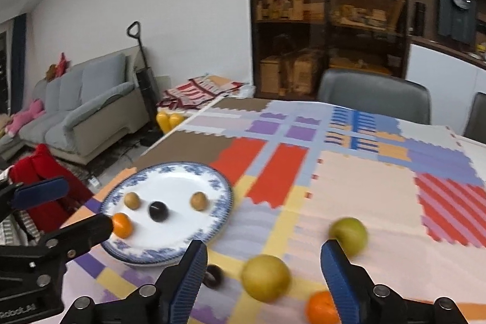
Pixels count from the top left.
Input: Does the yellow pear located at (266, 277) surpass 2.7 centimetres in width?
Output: yes
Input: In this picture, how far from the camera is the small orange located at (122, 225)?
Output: 27.7 centimetres
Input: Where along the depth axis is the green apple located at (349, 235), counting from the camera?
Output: 24.4 centimetres
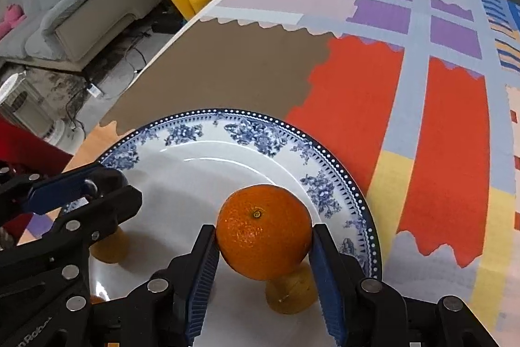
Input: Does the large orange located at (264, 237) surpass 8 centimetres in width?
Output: no
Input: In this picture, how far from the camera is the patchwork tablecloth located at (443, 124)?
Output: 18.2 centimetres
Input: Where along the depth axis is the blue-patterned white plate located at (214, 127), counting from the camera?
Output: 19.9 centimetres
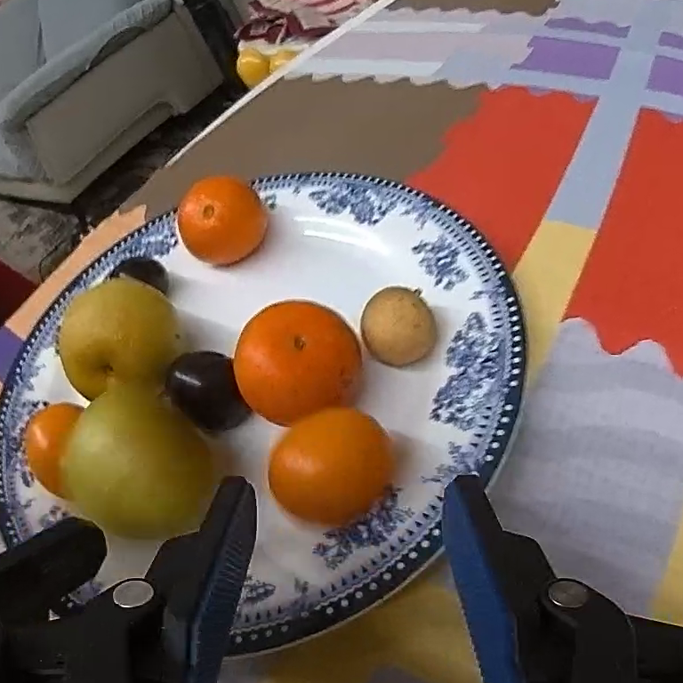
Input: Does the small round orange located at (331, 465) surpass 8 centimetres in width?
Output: no
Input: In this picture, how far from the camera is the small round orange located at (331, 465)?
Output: 14.4 centimetres
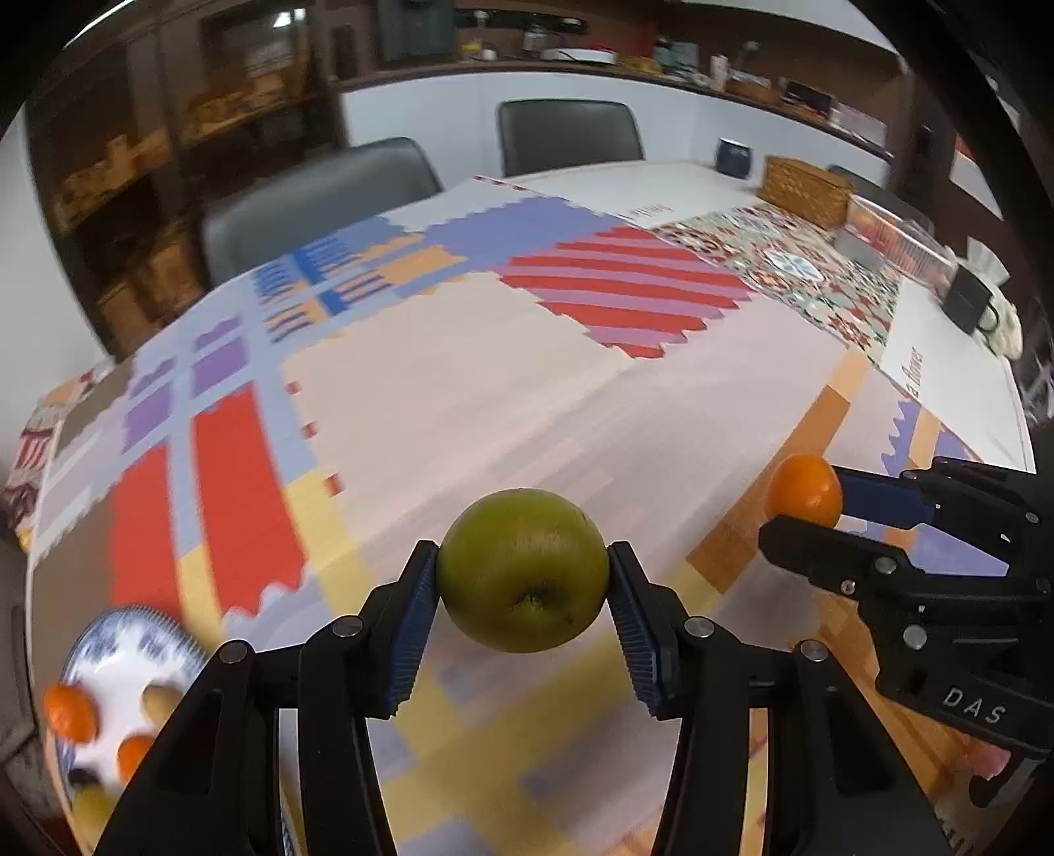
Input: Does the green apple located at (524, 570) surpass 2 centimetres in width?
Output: yes
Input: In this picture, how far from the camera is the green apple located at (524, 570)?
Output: 10.3 centimetres
